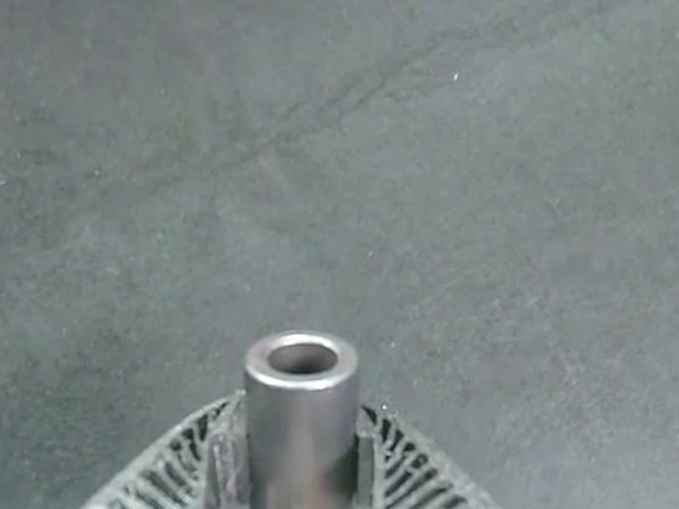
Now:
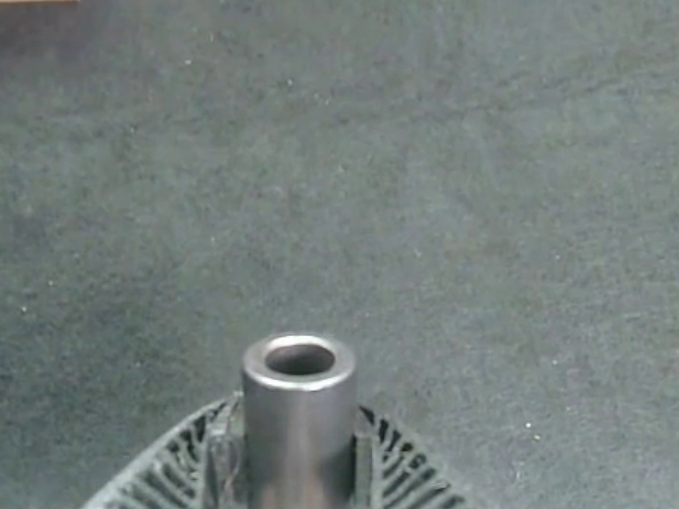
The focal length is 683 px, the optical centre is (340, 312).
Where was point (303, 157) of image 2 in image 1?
[125, 234]
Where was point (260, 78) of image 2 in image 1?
[69, 176]
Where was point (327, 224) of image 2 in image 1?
[161, 285]
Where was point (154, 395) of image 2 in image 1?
[45, 485]
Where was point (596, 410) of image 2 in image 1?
[439, 376]
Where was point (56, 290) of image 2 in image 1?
out of view
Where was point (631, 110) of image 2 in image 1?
[401, 107]
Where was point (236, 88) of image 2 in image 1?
[50, 192]
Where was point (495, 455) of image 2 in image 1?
hidden
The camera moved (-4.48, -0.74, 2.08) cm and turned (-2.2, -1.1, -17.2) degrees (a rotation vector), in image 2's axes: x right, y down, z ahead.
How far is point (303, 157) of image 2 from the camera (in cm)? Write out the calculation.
Same point in image 1: (125, 234)
Lens distortion: small
Without the rotation = (125, 234) rotated by (2.2, 1.1, 17.2) degrees = (174, 150)
Disparity in x = 174 - 303 = -129 px
Pixels from centre = 174 - 340 = -166 px
Depth = (focal length * move right - pixels from centre * move ahead) / disparity = (683 * (-4.48) - (-166) * 2.08) / (-129) = (-3059.84 - (-345.28)) / (-129) = -2714.56 / (-129) = 21.0 cm
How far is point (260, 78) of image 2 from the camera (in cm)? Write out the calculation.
Same point in image 1: (69, 176)
Lens distortion: small
Without the rotation = (69, 176) rotated by (2.2, 1.1, 17.2) degrees = (137, 77)
Disparity in x = 137 - 260 = -123 px
Pixels from centre = 137 - 340 = -203 px
Depth = (focal length * move right - pixels from centre * move ahead) / disparity = (683 * (-4.48) - (-203) * 2.08) / (-123) = (-3059.84 - (-422.24)) / (-123) = -2637.6 / (-123) = 21.4 cm
